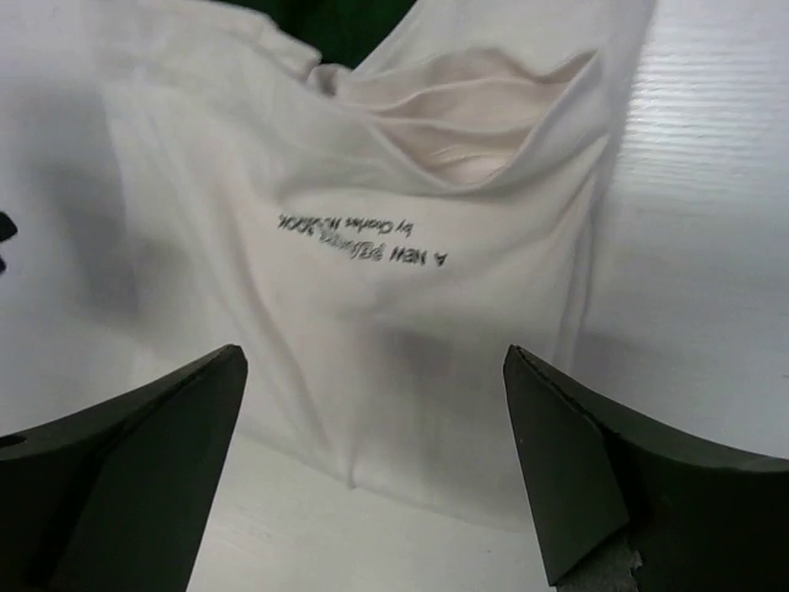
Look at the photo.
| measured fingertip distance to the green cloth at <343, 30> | 13.7 centimetres |
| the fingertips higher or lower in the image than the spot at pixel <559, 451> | higher |
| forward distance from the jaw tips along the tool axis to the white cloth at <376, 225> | 7.9 centimetres |
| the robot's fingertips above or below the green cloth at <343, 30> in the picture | below |
